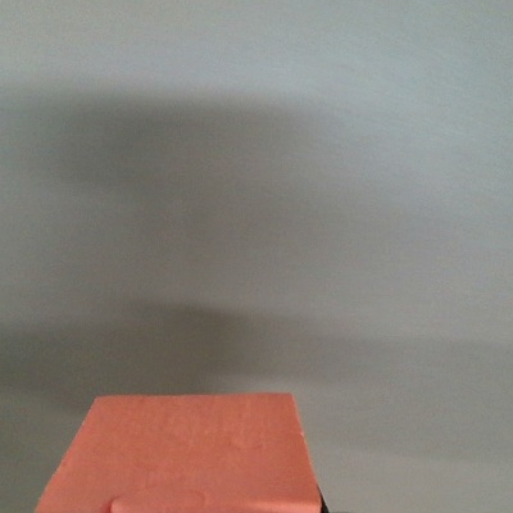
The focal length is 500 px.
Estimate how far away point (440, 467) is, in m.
0.259
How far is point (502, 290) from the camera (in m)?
0.226
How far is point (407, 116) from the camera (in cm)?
20.5
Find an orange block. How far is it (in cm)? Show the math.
Pixel: (178, 503)
Edges: (40, 501), (319, 501)
Size in the image = 319 - 40 = 279 px
Physical size: about 5.7 cm
Depth = focal length * physical size / size in the image = 500 * 5.7 / 279 = 10.2 cm
